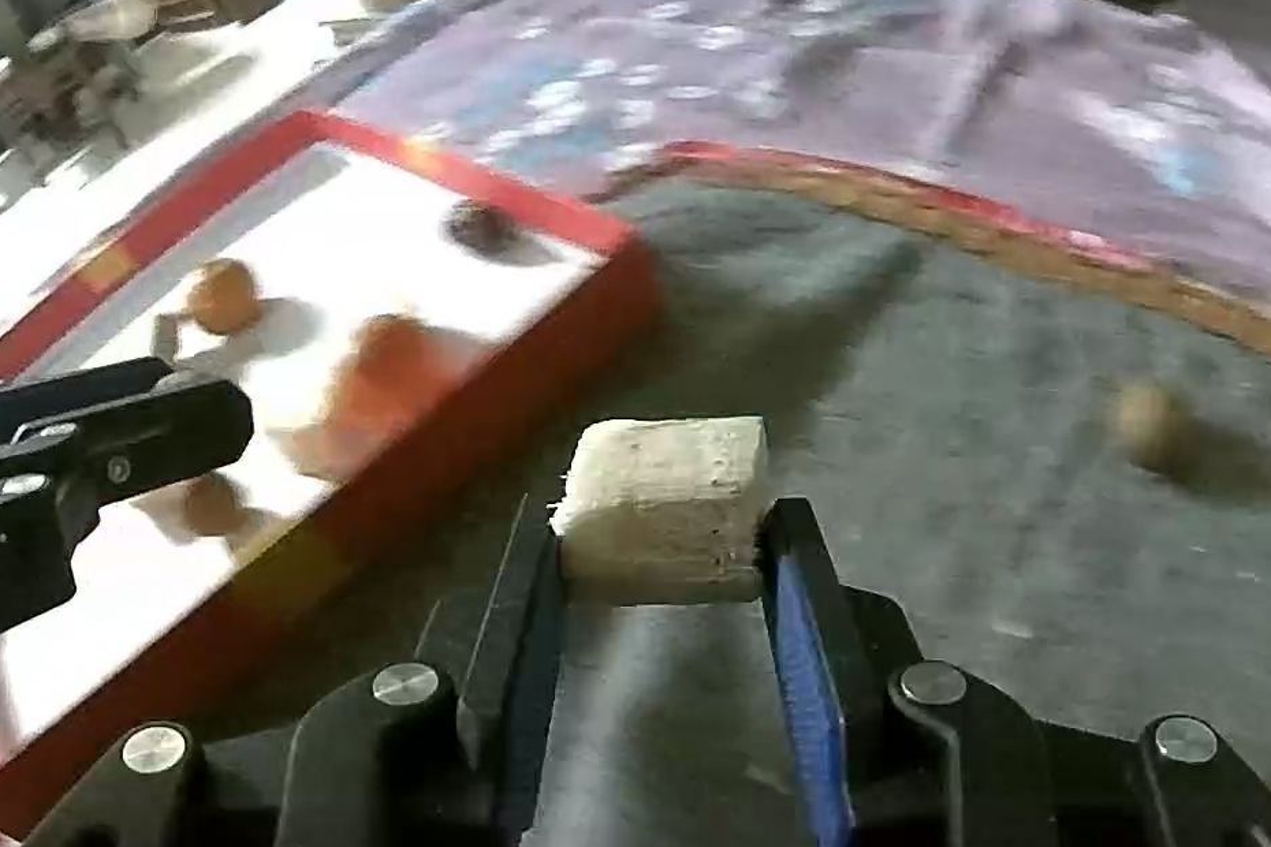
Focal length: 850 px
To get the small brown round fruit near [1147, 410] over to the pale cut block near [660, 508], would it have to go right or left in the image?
left
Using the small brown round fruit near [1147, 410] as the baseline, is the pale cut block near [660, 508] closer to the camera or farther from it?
closer
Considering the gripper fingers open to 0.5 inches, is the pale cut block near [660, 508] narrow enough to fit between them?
no
